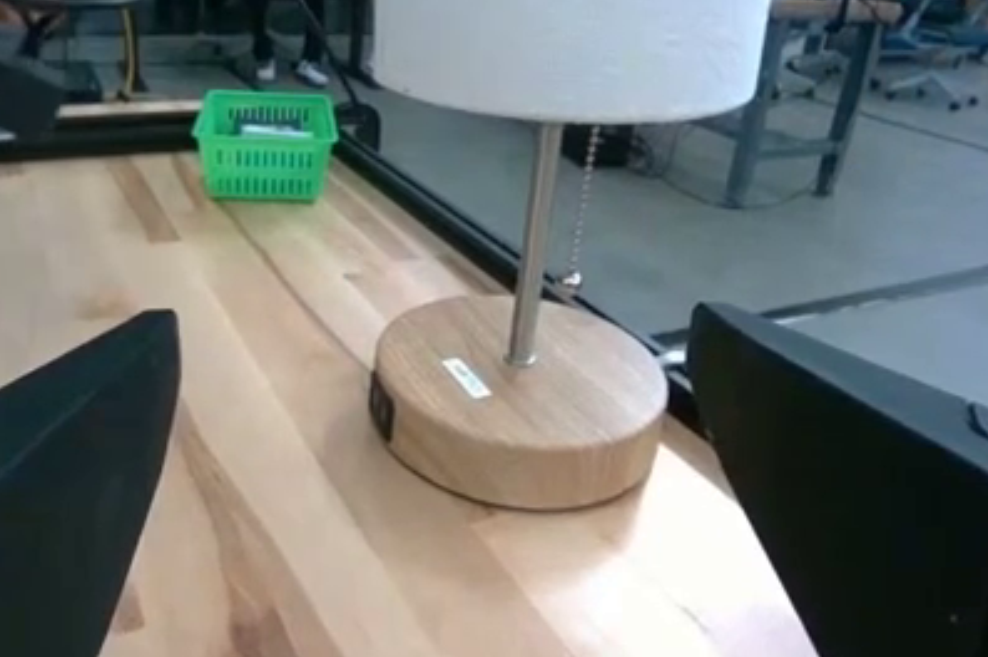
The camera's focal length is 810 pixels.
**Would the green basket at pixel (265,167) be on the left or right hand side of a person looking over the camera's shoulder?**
left

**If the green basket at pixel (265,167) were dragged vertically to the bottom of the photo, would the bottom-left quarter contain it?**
yes

